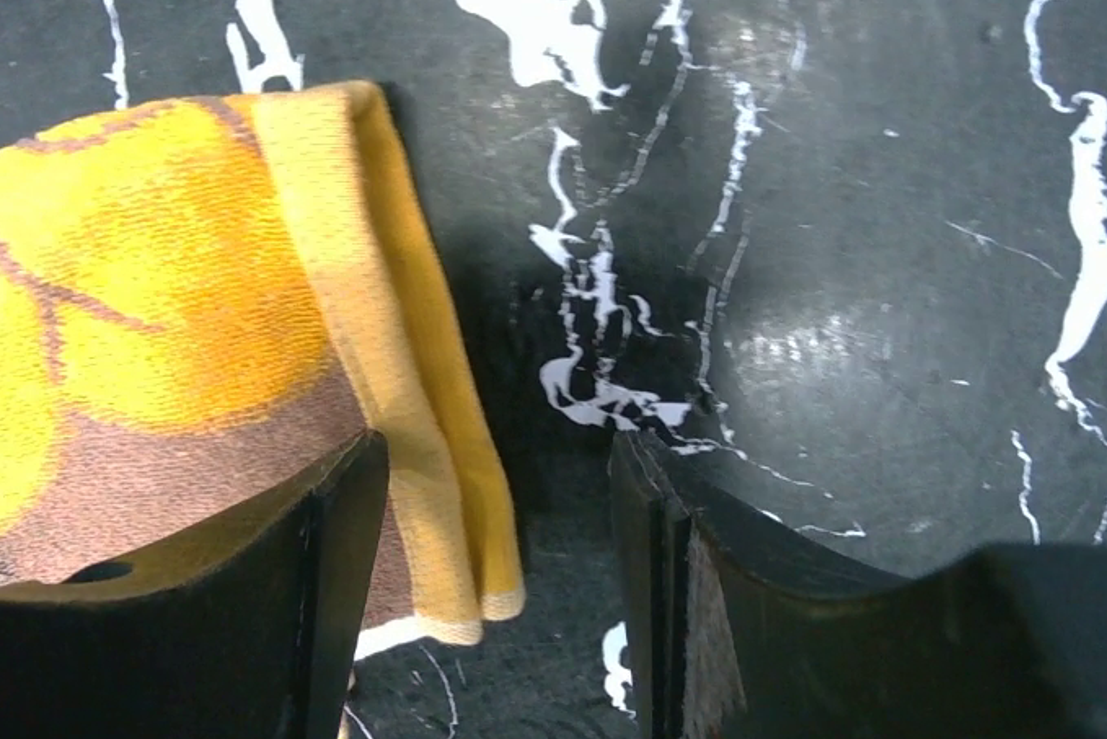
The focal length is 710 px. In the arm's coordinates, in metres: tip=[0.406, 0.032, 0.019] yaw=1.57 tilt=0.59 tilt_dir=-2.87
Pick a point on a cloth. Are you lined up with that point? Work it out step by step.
Cloth: pixel (147, 305)
Going straight down, the gripper lands at: (500, 435)
Error right in the image ≈ -0.061 m
Error up in the image ≈ 0.032 m
Image right, in the arm's axes = (cos(yaw), sin(yaw)) = (cos(1.57), sin(1.57)) = (0.001, 1.000)
Image up, in the arm's axes = (-sin(yaw), cos(yaw)) = (-1.000, 0.001)
Move = error right · image right + error up · image up = -0.061 · (0.001, 1.000) + 0.032 · (-1.000, 0.001) = (-0.032, -0.061) m
New position = tip + move = (0.406, 0.032) + (-0.032, -0.061) = (0.374, -0.029) m
Distance to move = √((-0.032)² + (-0.061)²) = 0.069 m
Lined up (within 0.02 m)? 0.069 ≥ 0.02, so no
